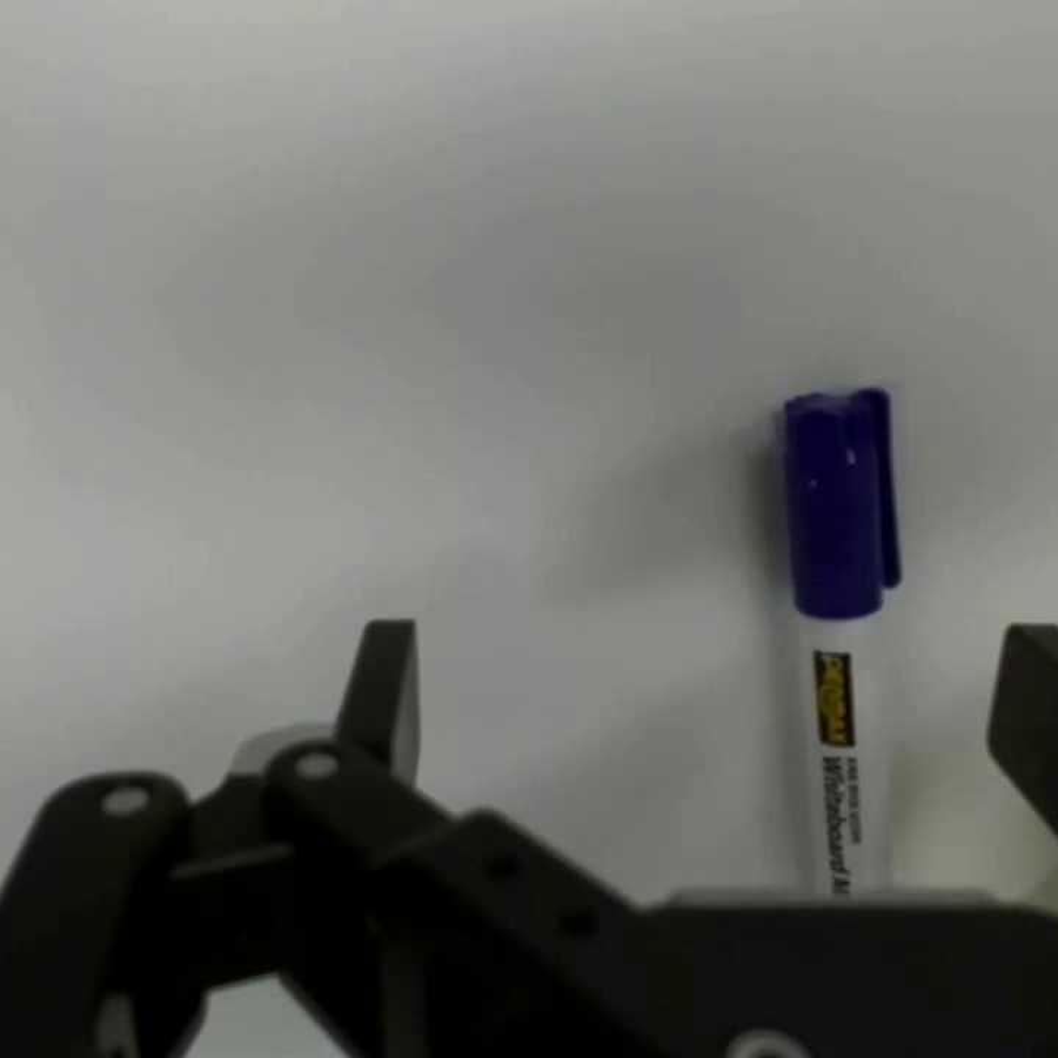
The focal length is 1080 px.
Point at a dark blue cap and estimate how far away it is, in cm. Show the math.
Pixel: (841, 504)
Edges: (834, 396), (848, 619)
Apparent span = sqrt((848 - 834)**2 + (619 - 396)**2) = 223 px
Physical span ~ 3.9 cm
Depth = focal length * physical span / apparent span = 1080 * 3.9 / 223 = 18.9 cm
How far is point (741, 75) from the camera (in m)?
0.171
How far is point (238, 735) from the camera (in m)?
0.206
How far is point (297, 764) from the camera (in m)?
0.114
